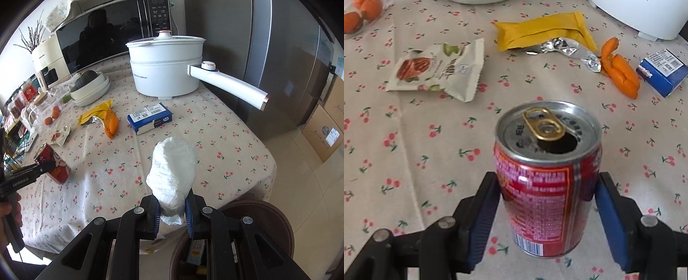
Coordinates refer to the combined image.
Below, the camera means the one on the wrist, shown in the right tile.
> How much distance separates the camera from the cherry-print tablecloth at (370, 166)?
17.7 cm.
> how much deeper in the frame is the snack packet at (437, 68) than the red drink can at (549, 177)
14.7 cm.
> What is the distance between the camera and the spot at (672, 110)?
24.4 cm.
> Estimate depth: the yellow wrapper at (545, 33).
25.3 cm.
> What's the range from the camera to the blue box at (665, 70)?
24.9 cm.
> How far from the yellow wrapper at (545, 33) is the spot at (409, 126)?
18.6 cm.
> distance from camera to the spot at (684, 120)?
23.8 cm.
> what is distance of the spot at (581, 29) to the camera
27.2 cm.
